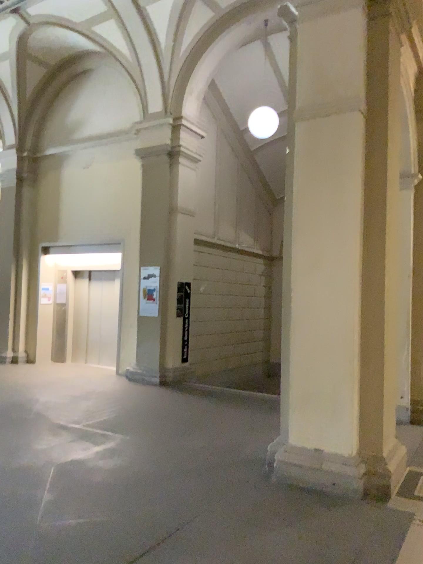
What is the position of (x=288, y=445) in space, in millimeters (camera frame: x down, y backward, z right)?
(1424, -4059, 659)

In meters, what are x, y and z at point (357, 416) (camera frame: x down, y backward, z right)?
(1.12, -3.88, 1.19)

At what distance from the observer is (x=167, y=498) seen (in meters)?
3.52

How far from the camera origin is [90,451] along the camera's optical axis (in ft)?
14.7

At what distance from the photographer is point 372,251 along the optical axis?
12.9ft

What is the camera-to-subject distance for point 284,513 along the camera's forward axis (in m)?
3.34

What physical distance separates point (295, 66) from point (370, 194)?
1.44 metres

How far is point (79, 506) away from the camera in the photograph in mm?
3318

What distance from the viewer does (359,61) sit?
156 inches

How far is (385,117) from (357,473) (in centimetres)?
305

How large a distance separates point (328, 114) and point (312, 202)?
76cm

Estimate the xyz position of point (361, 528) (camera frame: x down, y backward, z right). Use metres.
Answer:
(1.66, -3.14, 1.00)

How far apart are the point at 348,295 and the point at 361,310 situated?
7.3 inches

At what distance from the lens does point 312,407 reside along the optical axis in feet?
13.0

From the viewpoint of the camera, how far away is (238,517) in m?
3.25

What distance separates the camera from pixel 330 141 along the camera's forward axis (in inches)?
157

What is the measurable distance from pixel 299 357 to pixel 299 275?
2.32 feet
